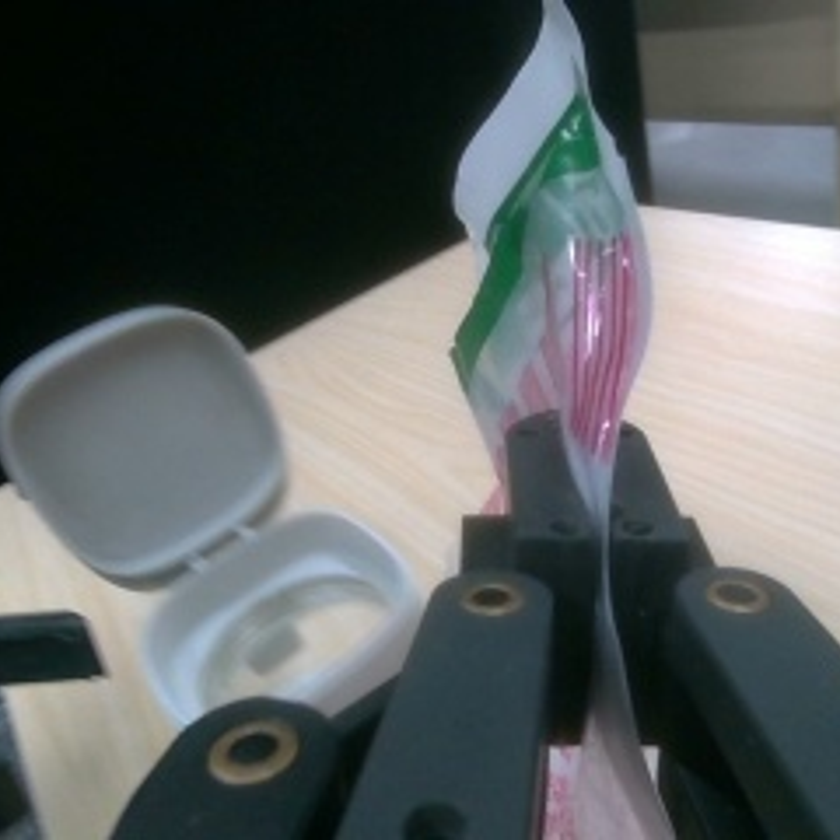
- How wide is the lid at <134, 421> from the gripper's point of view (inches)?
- 2.8 inches
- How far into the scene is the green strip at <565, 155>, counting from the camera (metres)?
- 0.118 metres
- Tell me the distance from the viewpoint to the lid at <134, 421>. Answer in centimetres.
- 22.9 centimetres
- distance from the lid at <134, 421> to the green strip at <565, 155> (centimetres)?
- 16.8 centimetres
